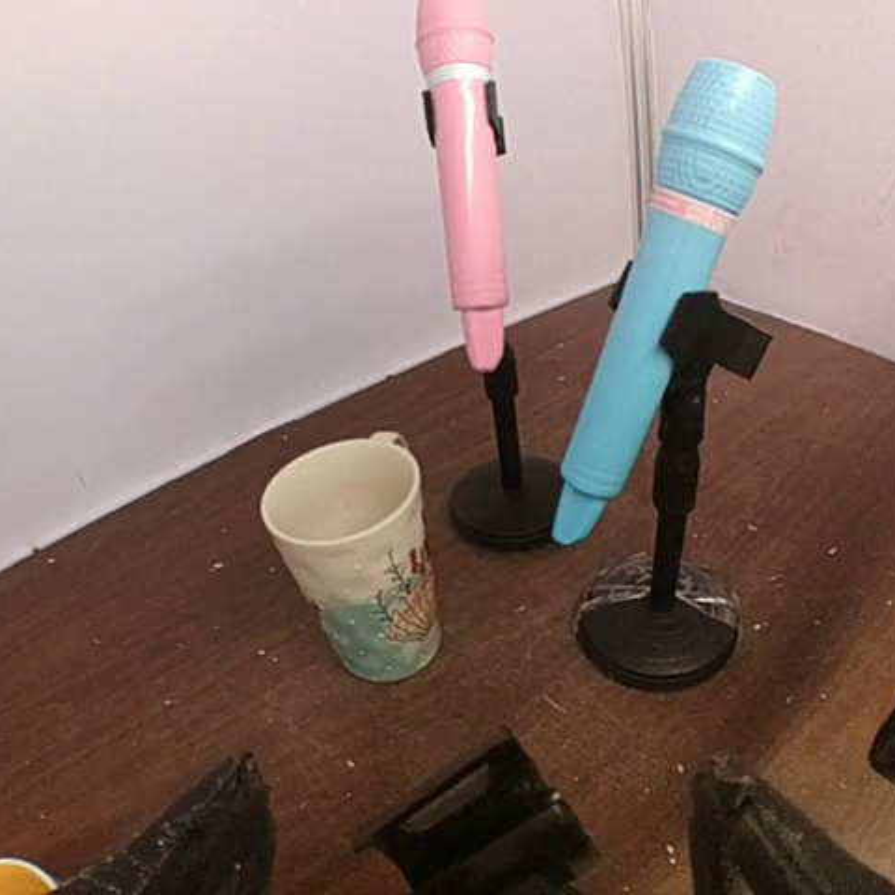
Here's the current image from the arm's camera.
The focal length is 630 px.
Measuring each object's horizontal distance from the right edge of the image, which is closer, the microphone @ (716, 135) or the yellow-lined mug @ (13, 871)?
The microphone
If a person looks straight into the lens, is the yellow-lined mug on their right side relative to the microphone?
Yes
If this photo were turned upside down, which would then appear lower in it: the microphone or the yellow-lined mug?
The microphone
Scanning the photo from top to bottom, which of the yellow-lined mug or the microphone would you reach last?
The yellow-lined mug
